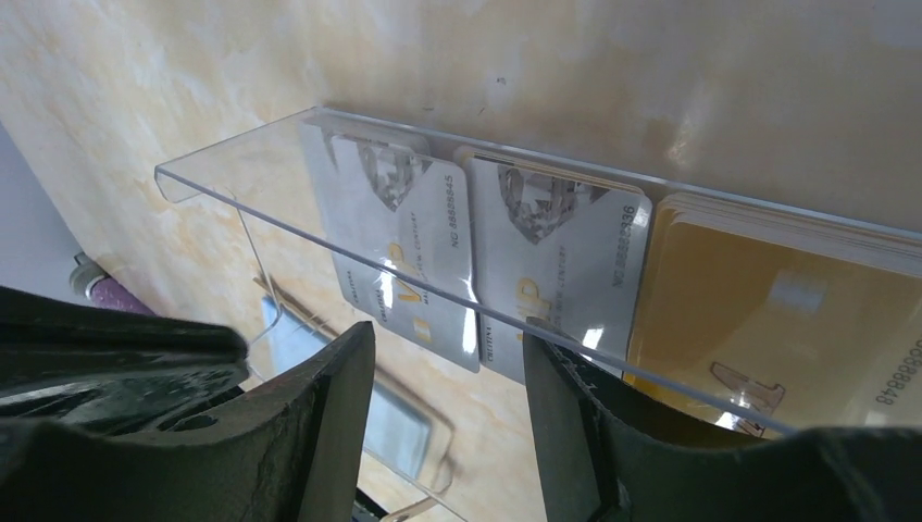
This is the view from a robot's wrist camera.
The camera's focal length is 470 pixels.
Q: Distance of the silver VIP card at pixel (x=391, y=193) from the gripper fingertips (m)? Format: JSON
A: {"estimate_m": 0.048}
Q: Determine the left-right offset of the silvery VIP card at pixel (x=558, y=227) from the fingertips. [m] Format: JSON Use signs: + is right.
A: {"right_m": 0.030}
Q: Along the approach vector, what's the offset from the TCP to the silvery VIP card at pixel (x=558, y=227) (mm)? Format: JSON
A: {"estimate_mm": 9}
